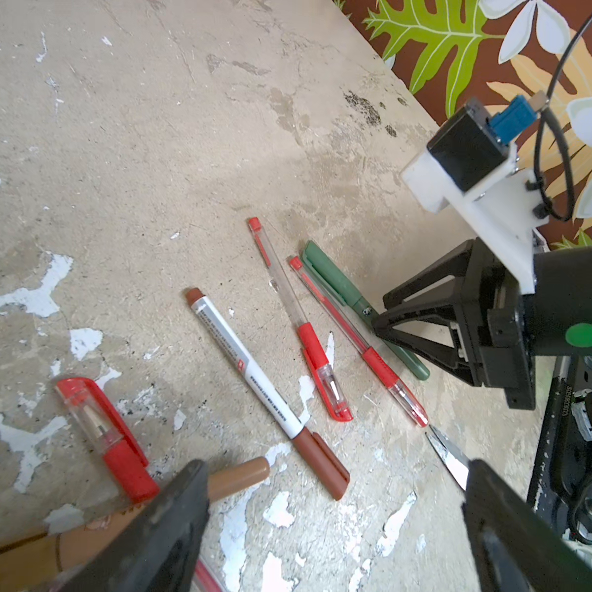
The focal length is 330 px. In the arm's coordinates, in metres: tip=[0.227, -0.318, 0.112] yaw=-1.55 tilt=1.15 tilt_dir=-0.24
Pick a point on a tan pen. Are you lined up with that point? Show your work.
Tan pen: pixel (234, 474)
Going straight down, the gripper lands at: (240, 507)
Gap right in the picture ≈ -0.010 m
Gap up in the picture ≈ 0.010 m
Picture right, in the arm's axes = (cos(yaw), sin(yaw)) = (cos(-1.55), sin(-1.55)) = (0.021, -1.000)
Picture up, in the arm's axes = (-sin(yaw), cos(yaw)) = (1.000, 0.021)
Move = gap right × picture right + gap up × picture up = -0.010 × (0.021, -1.000) + 0.010 × (1.000, 0.021) = (0.010, 0.010) m
Target = tip + move = (0.227, -0.318) + (0.010, 0.010) = (0.237, -0.308) m
Length of the move = √(0.010² + 0.010²) = 0.014 m
Lined up (within 0.02 m)? 0.014 < 0.02, so yes
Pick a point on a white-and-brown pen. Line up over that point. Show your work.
White-and-brown pen: pixel (244, 358)
Going straight down, the gripper lands at: (240, 507)
Gap right in the picture ≈ -0.012 m
Gap up in the picture ≈ 0.067 m
Picture right, in the arm's axes = (cos(yaw), sin(yaw)) = (cos(-1.55), sin(-1.55)) = (0.021, -1.000)
Picture up, in the arm's axes = (-sin(yaw), cos(yaw)) = (1.000, 0.021)
Move = gap right × picture right + gap up × picture up = -0.012 × (0.021, -1.000) + 0.067 × (1.000, 0.021) = (0.067, 0.013) m
Target = tip + move = (0.227, -0.318) + (0.067, 0.013) = (0.294, -0.305) m
Length of the move = √(0.067² + 0.013²) = 0.068 m
Lined up before moving (within 0.02 m)? 0.068 ≥ 0.02, so no
